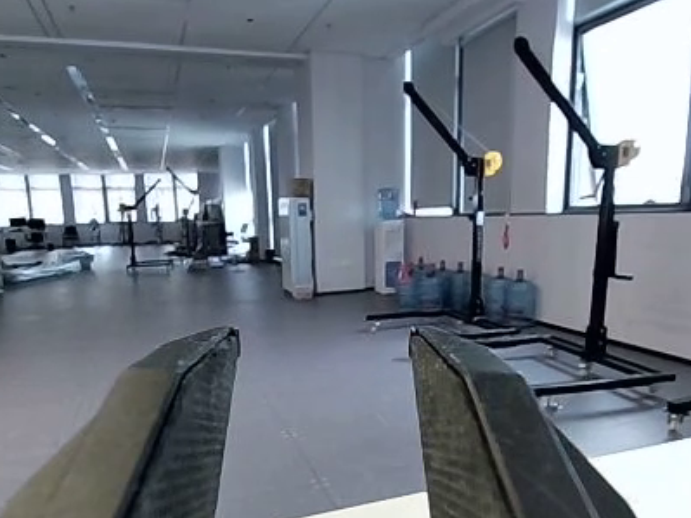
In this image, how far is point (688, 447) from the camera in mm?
568

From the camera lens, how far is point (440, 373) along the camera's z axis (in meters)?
0.080

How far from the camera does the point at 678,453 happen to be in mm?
559

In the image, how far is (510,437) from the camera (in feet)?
0.205

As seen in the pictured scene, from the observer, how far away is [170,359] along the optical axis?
77 millimetres

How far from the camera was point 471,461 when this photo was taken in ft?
0.215

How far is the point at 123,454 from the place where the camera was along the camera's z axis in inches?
2.36

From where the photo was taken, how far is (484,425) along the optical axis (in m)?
0.064

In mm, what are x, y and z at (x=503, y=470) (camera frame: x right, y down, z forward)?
(18, 24, 59)

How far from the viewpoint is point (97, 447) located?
0.199ft
